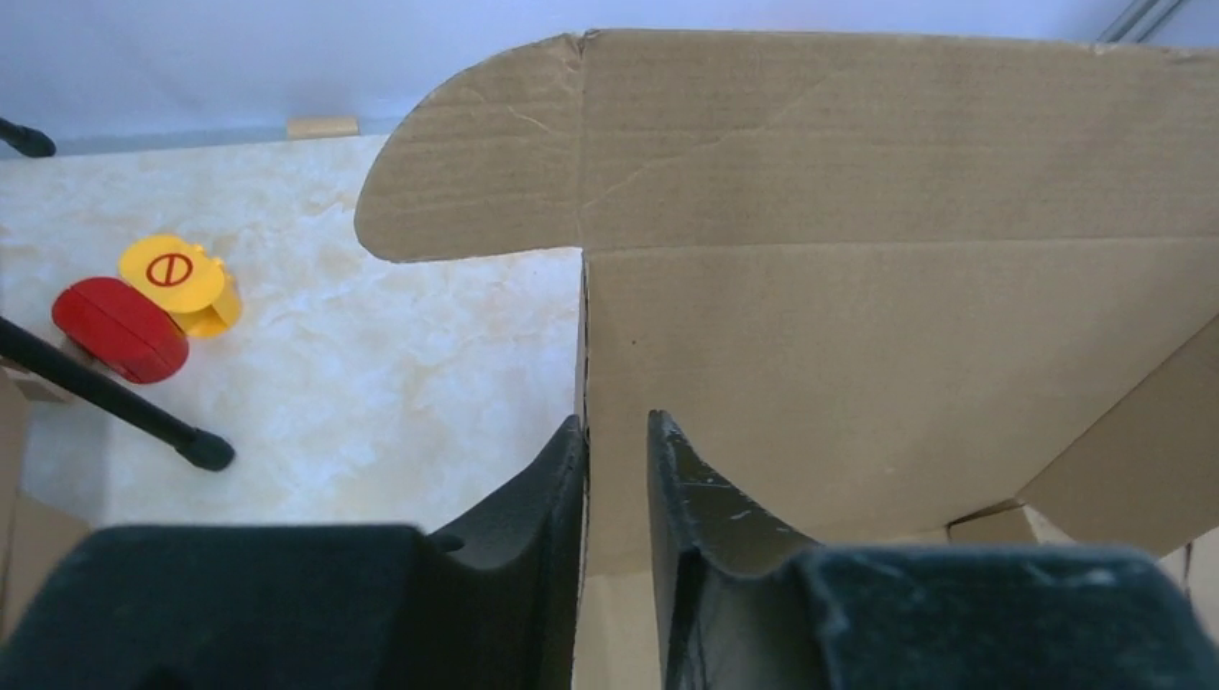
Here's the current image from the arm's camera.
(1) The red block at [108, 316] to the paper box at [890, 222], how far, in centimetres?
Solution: 39.7
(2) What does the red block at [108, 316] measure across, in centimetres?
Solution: 4.0
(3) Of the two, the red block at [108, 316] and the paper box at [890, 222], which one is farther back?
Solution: red block
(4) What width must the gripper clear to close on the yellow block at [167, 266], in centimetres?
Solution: 3.9
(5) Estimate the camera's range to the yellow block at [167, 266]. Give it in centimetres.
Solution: 36.3
